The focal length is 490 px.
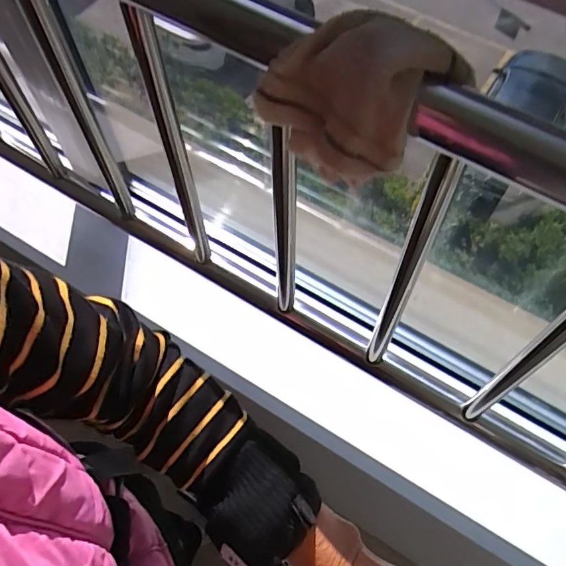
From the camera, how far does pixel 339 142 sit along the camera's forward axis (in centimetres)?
30.2

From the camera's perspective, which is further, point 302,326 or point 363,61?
point 302,326

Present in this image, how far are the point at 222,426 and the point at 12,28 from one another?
635 millimetres

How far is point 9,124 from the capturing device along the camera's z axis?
90.5 centimetres

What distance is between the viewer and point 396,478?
62.1 cm

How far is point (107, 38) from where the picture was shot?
0.717 m

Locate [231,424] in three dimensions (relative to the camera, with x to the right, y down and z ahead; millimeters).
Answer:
(-34, 97, 331)

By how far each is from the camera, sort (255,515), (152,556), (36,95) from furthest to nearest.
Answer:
(36,95)
(152,556)
(255,515)

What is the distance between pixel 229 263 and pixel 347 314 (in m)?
0.193

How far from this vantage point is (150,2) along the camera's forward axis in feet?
1.167

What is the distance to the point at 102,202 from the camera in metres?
0.716

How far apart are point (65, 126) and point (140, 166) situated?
11.9 cm

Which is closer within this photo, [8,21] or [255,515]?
[255,515]

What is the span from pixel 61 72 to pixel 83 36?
0.231 meters

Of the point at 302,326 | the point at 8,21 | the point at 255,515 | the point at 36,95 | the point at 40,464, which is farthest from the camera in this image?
the point at 36,95

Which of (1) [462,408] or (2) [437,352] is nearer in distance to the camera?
(1) [462,408]

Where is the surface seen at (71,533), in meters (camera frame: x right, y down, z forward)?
(-0.103, 0.123, 0.240)

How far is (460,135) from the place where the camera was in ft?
0.935

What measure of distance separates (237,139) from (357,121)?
0.497 meters

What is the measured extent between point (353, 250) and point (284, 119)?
1.367 ft

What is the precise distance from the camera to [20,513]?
0.711 feet

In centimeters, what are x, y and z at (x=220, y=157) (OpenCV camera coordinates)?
(-8.9, -18.2, 75.9)

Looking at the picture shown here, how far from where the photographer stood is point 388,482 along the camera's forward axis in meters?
0.619
